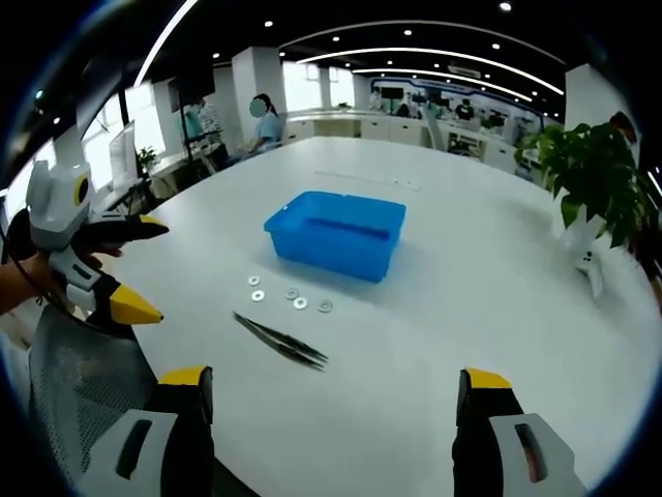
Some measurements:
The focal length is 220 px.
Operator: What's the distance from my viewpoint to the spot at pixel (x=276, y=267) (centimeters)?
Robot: 29.3 centimeters
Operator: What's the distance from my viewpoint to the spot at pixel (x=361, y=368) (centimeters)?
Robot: 18.4 centimeters
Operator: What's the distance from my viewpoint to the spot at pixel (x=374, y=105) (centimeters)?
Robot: 424.0 centimeters
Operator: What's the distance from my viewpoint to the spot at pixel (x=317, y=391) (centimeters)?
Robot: 16.9 centimeters
